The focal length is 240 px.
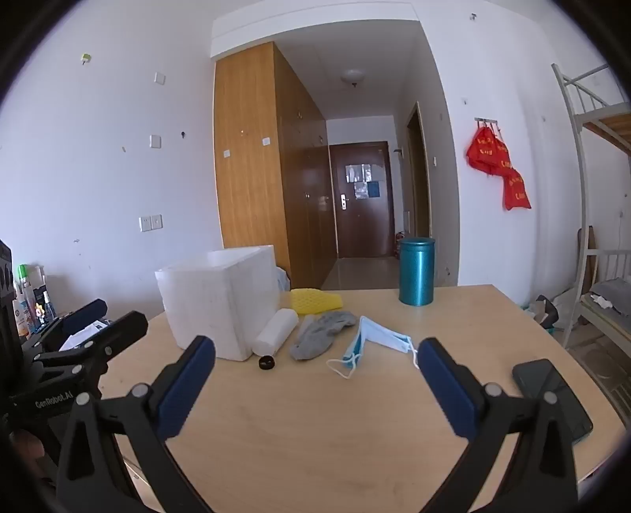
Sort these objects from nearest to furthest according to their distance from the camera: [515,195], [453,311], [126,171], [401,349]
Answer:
1. [401,349]
2. [453,311]
3. [126,171]
4. [515,195]

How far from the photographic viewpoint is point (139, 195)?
1.077 meters

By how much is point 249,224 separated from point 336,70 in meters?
2.035

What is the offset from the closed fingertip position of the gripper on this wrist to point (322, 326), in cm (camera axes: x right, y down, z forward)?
(1.2, 7.1, 30.8)

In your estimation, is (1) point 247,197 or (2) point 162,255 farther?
(1) point 247,197

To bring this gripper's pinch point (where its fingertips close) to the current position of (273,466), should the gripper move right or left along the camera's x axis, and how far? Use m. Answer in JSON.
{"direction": "left", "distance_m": 0.043}

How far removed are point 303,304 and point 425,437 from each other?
1.245 feet

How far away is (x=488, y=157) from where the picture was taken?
3.743 ft

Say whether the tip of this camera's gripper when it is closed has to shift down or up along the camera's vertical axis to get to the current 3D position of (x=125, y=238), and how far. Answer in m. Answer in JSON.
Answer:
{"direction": "up", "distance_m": 0.201}

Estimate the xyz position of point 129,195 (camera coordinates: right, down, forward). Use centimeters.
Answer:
(-103.7, -40.9, 100.5)

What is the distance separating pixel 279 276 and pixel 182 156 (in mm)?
1166

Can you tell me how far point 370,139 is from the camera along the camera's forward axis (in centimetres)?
374.2

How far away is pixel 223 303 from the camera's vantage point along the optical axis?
338 mm

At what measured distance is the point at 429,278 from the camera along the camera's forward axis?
0.498 meters

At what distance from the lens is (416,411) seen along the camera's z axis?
0.230 m

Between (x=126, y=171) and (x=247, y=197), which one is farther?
(x=247, y=197)

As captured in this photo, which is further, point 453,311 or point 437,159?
point 437,159

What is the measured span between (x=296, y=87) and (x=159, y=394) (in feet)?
9.325

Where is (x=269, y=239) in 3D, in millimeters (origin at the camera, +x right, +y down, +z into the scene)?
(-361, -228, 1867)

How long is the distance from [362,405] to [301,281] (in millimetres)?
1943

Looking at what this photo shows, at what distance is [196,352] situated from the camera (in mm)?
90

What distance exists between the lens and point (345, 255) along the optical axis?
4.363 meters

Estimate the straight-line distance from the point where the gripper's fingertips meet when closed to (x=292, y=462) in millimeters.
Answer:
168

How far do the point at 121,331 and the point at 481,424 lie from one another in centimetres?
18.1

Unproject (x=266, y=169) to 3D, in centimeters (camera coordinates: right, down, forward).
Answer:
(-37.6, -76.0, 171.7)

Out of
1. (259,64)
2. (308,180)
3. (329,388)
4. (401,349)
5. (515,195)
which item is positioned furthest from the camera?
(308,180)

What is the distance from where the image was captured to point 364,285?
289.7 cm
